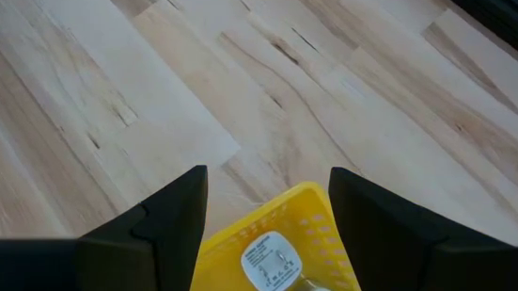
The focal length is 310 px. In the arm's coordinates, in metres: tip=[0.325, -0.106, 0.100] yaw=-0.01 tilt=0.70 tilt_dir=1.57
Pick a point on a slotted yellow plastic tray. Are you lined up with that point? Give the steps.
Slotted yellow plastic tray: pixel (308, 203)
Where the gripper would land if lowered vertically: (258, 207)
Error right in the picture ≈ 0.027 m
Error up in the picture ≈ -0.003 m
Picture right, in the arm's axes = (cos(yaw), sin(yaw)) = (cos(-0.01), sin(-0.01)) = (1.000, -0.010)
Picture up, in the arm's axes = (-sin(yaw), cos(yaw)) = (0.010, 1.000)
Move = error right × picture right + error up × picture up = 0.027 × (1.000, -0.010) + (-0.003) × (0.010, 1.000) = (0.027, -0.003) m
Goal = tip + move = (0.325, -0.106) + (0.027, -0.003) = (0.352, -0.109) m
Length of the move = √(0.027² + (-0.003)²) = 0.027 m
Lined up (within 0.02 m)? 0.027 ≥ 0.02, so no
